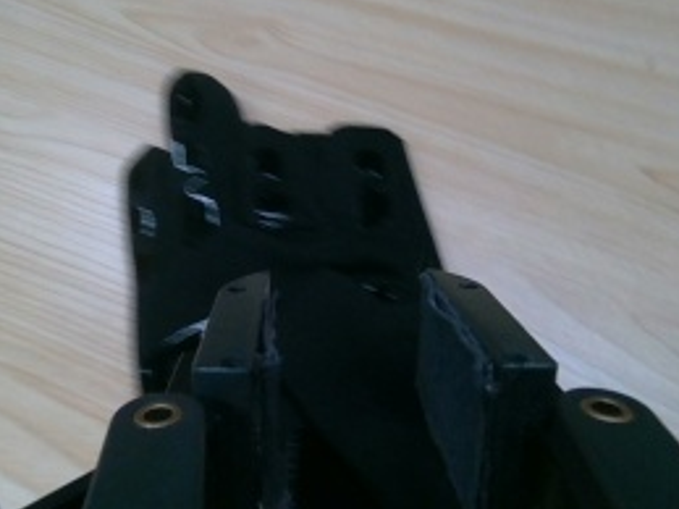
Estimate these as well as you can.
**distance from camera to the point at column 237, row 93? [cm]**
roughly 22.6 cm

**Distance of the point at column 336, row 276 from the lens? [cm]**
roughly 16.8 cm

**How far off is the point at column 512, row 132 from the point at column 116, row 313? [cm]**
roughly 15.4 cm

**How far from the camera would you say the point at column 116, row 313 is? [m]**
roughly 0.180 m

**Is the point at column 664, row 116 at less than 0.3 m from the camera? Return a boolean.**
true

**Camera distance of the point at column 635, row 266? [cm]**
roughly 19.0 cm

